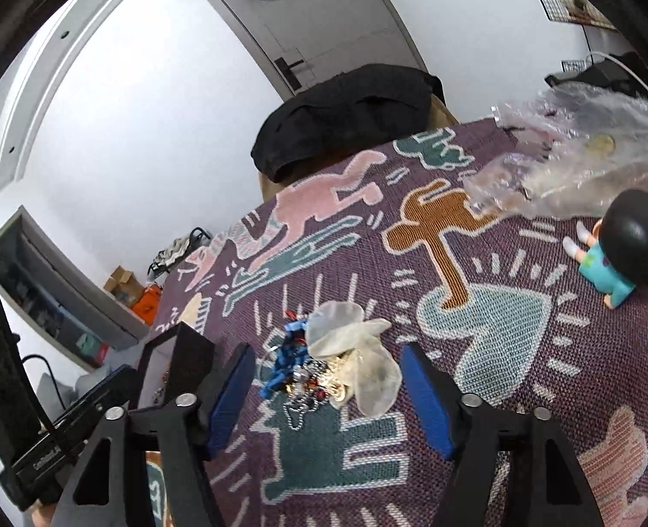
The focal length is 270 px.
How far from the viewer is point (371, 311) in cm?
23.7

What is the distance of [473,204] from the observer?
0.839 ft

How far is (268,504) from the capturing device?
0.471ft

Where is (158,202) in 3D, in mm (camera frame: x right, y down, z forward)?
(-1241, -478, 1686)

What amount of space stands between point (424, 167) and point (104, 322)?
320.4 centimetres

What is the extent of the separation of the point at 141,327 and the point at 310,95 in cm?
282.6

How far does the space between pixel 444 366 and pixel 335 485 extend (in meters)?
0.118

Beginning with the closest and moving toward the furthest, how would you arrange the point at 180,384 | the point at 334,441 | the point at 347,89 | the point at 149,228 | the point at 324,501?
the point at 324,501
the point at 334,441
the point at 180,384
the point at 347,89
the point at 149,228

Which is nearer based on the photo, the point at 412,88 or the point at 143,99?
the point at 412,88

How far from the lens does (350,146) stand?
576mm

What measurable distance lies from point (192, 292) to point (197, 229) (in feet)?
5.001

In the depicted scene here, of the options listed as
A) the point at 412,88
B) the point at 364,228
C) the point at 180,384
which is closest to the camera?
the point at 180,384

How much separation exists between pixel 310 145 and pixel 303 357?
502mm

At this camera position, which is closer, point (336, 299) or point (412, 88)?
point (336, 299)

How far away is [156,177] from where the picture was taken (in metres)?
1.565

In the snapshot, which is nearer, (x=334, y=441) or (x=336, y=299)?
(x=334, y=441)

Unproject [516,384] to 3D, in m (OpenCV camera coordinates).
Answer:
(0.128, 0.077, 0.127)

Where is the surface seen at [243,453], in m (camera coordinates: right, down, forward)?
(-0.075, 0.174, 0.190)

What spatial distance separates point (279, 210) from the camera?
1.495 ft

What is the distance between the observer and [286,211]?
451 mm

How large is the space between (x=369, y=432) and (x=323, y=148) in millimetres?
580

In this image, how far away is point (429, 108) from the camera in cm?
46.8

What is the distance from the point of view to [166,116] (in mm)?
1308
